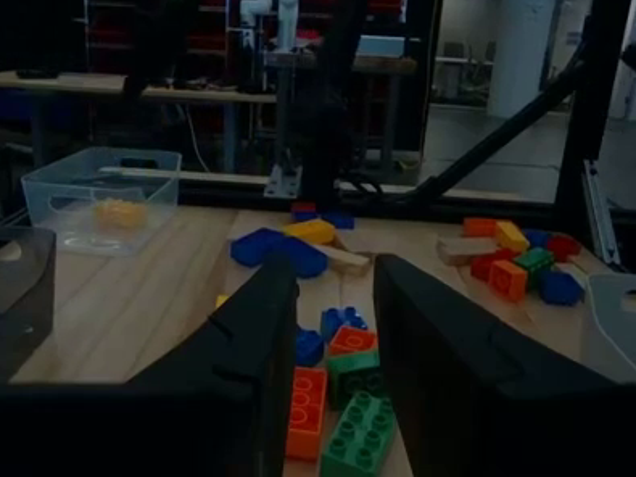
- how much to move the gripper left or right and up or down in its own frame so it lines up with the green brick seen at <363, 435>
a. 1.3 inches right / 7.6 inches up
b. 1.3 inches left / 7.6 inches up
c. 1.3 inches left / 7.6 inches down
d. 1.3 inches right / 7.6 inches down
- d
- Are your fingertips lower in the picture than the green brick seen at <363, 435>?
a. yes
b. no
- b
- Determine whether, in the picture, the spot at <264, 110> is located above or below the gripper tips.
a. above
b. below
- a
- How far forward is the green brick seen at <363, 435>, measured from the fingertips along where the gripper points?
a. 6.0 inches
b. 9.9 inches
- a
